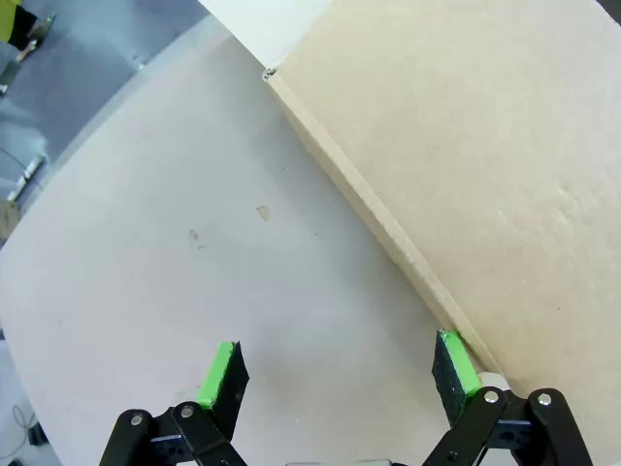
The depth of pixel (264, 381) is 24 centimetres.
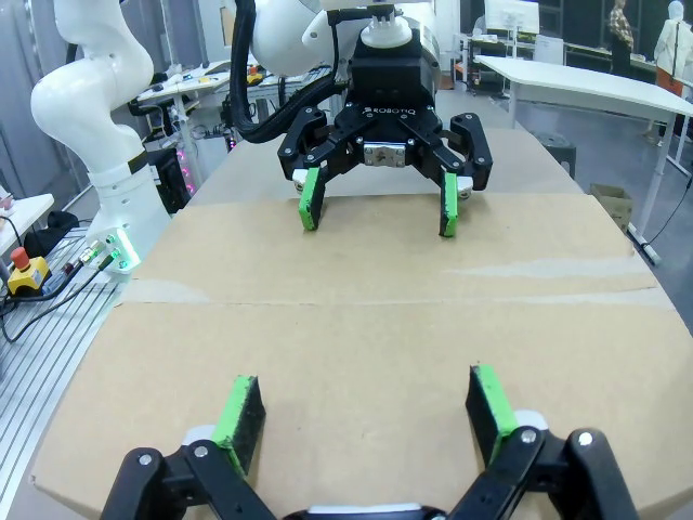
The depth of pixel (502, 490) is 7 centimetres.
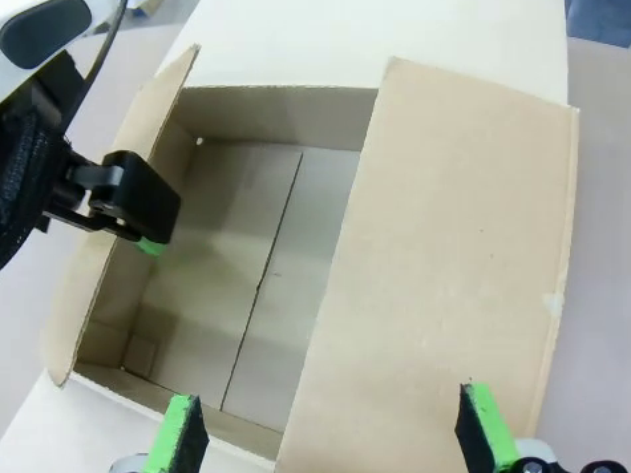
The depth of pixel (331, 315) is 23 centimetres.
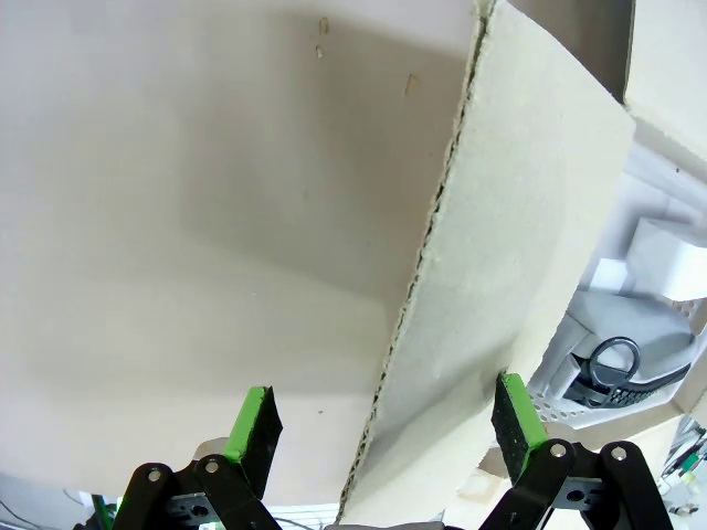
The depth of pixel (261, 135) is 20 centimetres.
